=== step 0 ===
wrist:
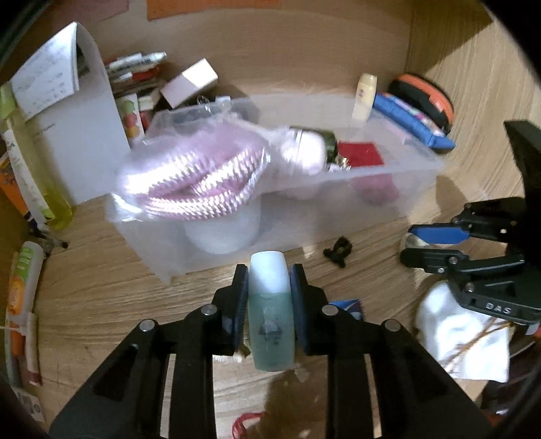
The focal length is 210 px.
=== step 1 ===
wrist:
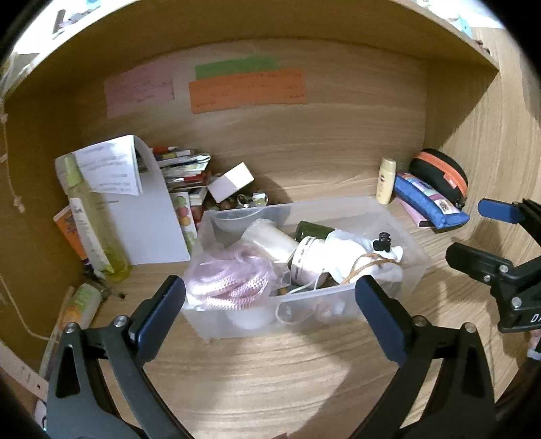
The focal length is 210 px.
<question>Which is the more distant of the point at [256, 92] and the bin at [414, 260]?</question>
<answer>The point at [256, 92] is further.</answer>
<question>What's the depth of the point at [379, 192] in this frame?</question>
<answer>Estimated at 0.416 meters.</answer>
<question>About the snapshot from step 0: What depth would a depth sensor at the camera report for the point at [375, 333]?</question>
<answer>Its depth is about 0.067 meters.</answer>
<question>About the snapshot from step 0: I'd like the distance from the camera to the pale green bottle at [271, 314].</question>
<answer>The depth is 0.103 meters.</answer>
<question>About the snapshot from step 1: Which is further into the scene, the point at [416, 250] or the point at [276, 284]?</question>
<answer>The point at [416, 250].</answer>
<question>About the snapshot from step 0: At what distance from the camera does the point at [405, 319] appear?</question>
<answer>It's 0.123 meters away.</answer>
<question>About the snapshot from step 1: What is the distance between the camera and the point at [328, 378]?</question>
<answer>0.154 meters or so.</answer>
